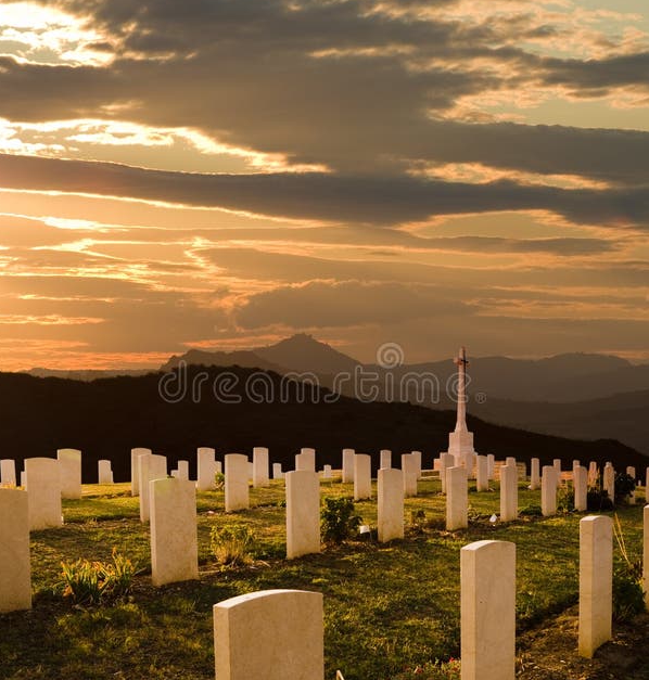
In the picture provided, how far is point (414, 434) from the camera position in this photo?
51.6 meters

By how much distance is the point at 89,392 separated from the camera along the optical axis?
5938 cm

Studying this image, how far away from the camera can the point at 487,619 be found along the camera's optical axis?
718 cm

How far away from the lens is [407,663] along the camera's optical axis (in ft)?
28.0

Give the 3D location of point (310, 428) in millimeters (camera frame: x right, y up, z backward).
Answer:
(-807, -5306, -53685)

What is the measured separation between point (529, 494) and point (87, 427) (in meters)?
36.8

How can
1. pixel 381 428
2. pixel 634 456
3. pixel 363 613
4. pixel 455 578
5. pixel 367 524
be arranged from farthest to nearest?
pixel 381 428
pixel 634 456
pixel 367 524
pixel 455 578
pixel 363 613

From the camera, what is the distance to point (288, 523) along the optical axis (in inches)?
522

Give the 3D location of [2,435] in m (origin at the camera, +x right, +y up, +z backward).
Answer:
(-19.02, -5.67, -53.38)

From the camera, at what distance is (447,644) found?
30.0ft

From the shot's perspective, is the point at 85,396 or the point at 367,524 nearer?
the point at 367,524

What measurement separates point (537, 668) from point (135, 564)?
247 inches

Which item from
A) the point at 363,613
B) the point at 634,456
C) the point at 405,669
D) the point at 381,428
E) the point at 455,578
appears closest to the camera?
the point at 405,669

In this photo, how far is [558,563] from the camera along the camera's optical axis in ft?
45.0

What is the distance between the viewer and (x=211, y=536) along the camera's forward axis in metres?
14.8

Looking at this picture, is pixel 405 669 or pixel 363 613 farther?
pixel 363 613

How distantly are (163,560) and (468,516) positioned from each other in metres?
8.35

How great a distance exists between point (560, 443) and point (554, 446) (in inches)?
28.5

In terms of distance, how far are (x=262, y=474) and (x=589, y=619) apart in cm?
1650

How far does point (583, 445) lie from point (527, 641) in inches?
1489

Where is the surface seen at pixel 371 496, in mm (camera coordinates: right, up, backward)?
(1176, -3902, -22470)

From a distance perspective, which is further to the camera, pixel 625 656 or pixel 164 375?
pixel 164 375

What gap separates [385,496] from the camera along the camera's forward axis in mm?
15167
